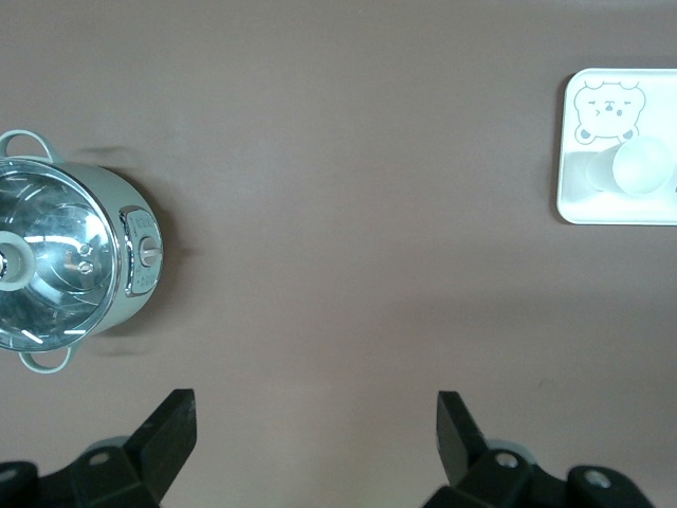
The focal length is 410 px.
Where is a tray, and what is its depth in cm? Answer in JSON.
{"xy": [592, 206], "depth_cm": 60.7}
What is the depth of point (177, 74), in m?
0.60
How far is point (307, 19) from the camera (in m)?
0.59
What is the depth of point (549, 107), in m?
0.60
